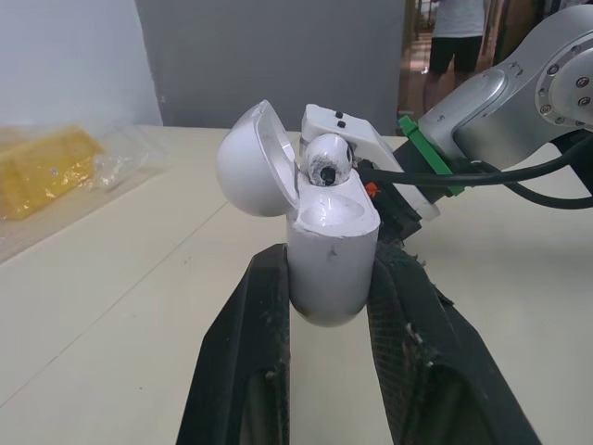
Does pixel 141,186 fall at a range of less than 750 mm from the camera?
yes

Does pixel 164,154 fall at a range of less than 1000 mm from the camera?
yes

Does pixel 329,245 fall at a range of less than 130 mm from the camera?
yes

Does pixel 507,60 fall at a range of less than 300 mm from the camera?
yes

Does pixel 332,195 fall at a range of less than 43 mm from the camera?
no

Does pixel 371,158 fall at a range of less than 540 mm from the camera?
yes

